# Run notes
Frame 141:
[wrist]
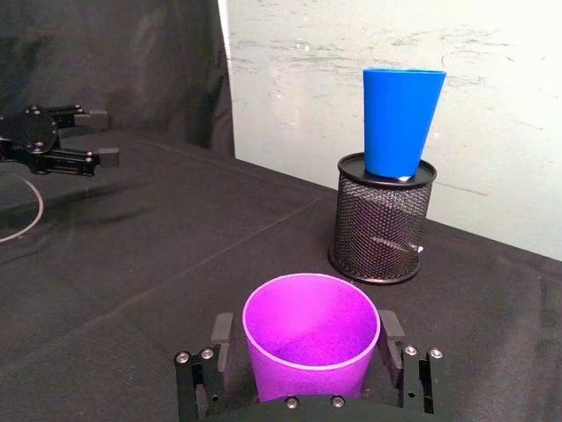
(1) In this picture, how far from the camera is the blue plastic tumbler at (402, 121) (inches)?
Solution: 10.4 in.
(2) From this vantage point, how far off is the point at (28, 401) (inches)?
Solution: 8.3 in.
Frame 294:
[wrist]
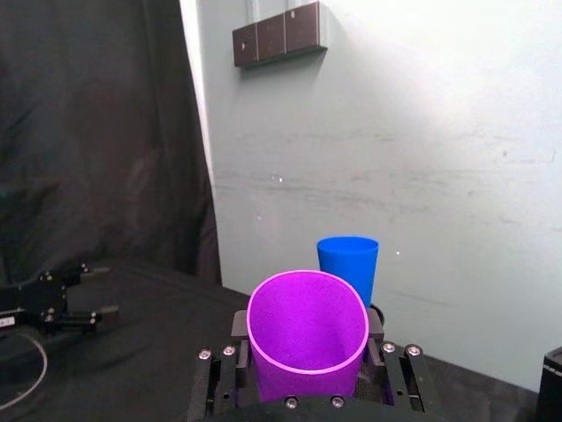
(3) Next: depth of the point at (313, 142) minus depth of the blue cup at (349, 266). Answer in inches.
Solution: 19.9 in.
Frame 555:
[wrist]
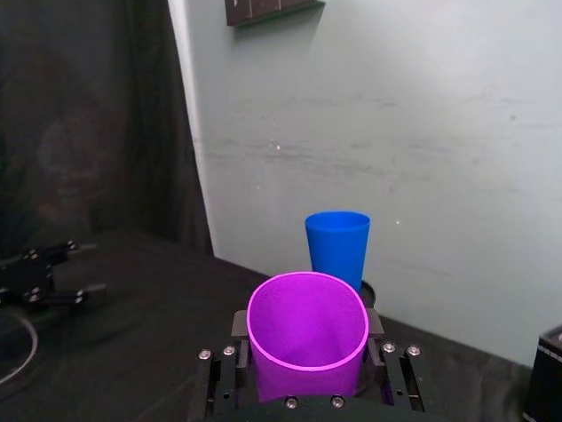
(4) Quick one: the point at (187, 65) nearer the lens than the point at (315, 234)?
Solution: Nope.
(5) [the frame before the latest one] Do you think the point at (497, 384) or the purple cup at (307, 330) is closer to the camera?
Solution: The purple cup at (307, 330).
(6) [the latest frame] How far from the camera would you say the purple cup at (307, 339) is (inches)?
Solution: 6.9 in.
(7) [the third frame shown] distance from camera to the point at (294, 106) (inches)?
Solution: 32.5 in.
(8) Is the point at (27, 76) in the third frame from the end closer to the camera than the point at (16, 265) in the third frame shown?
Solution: Nope.
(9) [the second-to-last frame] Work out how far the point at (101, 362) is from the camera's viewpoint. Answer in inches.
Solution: 18.5 in.
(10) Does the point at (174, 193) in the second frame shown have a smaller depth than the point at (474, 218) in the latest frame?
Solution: Nope.
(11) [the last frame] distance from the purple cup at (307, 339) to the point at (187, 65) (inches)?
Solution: 39.9 in.
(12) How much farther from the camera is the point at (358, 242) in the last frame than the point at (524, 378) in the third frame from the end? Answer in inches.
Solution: 3.5 in.
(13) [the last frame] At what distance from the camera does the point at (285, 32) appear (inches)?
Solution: 31.1 in.
